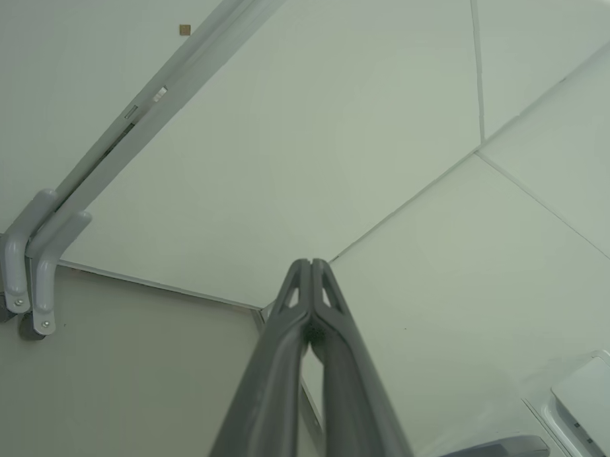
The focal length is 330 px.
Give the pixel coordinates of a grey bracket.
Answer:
[14,263]

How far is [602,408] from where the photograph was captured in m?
0.373

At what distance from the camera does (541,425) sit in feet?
1.300

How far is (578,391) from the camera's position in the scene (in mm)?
388

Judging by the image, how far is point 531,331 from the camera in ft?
2.600

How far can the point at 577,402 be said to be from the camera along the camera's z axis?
15.13 inches

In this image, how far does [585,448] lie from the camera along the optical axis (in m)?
0.373

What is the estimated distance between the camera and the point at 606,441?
360mm

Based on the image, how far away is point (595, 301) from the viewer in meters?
0.752
